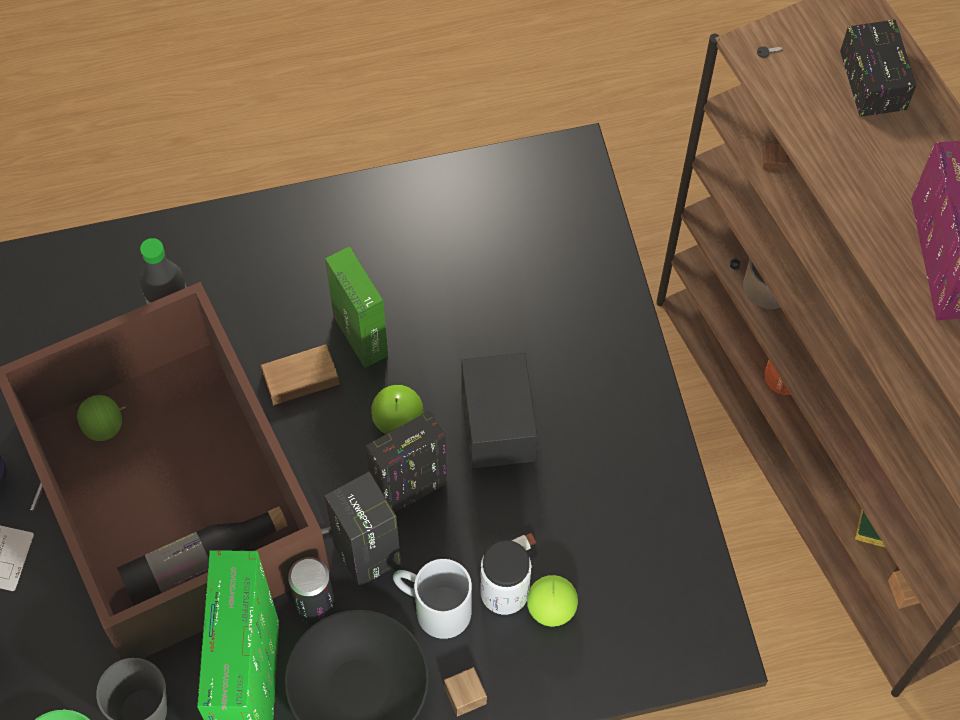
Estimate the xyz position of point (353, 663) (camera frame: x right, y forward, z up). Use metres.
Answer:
(-0.169, 2.572, -0.406)

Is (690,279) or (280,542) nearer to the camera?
(280,542)

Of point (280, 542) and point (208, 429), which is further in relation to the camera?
point (208, 429)

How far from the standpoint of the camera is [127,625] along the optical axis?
2443mm

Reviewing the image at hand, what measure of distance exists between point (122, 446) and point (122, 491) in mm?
68

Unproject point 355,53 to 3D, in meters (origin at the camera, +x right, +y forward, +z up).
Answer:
(-0.255, 3.927, 0.627)

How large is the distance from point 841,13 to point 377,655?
119.1 centimetres

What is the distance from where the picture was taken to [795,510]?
3506 millimetres

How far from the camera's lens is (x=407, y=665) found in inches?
100.61

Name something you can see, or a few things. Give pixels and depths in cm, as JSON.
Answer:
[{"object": "box", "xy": [409, 461], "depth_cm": 252.9}]

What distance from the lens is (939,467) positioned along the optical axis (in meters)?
2.784

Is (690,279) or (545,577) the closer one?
(545,577)

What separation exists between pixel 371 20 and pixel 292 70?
20.0cm

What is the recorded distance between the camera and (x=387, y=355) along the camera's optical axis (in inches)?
108.70

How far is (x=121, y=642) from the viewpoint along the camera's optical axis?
2486mm

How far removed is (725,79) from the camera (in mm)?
3906

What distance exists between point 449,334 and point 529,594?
423mm

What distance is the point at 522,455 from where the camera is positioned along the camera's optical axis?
8.763 ft
